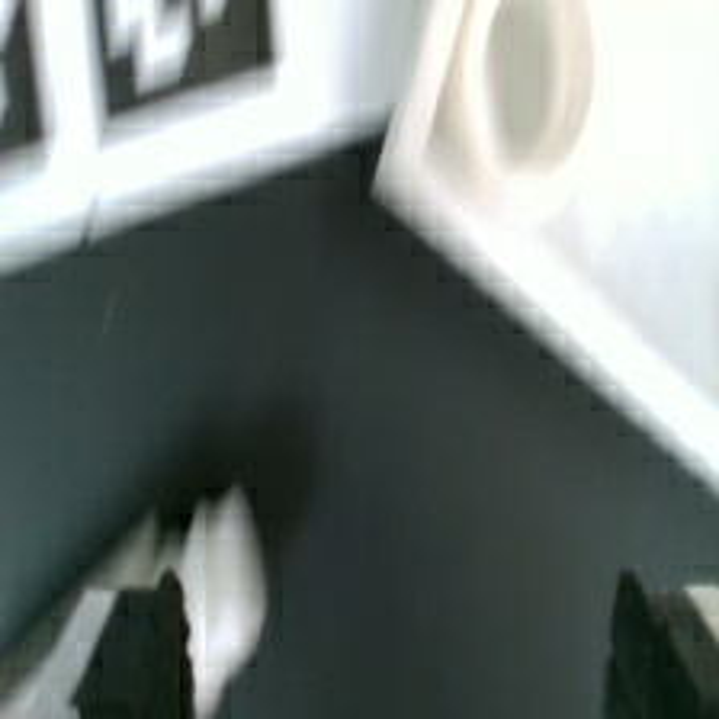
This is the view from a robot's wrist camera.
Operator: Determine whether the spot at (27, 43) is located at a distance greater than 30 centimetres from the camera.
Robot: No
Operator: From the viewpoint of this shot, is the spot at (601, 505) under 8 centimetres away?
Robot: No
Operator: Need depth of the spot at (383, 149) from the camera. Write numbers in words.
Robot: Fourteen centimetres
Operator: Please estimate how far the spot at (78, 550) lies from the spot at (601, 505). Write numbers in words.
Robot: Fifteen centimetres
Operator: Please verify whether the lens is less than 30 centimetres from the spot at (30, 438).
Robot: Yes
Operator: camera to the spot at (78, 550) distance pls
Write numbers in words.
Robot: Fourteen centimetres
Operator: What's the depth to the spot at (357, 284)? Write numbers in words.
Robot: Fourteen centimetres
